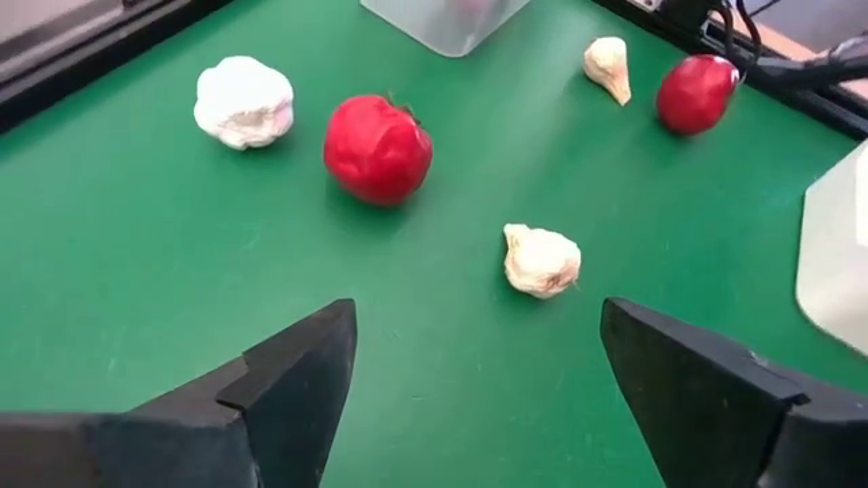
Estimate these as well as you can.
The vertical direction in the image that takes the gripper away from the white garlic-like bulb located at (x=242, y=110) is down.
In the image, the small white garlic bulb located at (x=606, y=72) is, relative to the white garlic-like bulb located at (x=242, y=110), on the right.
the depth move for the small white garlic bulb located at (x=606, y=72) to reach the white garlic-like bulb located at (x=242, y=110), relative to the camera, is closer
